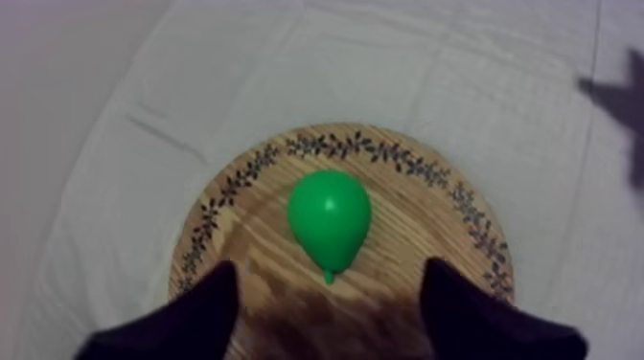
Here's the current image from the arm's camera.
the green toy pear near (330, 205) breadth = 6.6 cm
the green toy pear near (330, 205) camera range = 28.9 cm
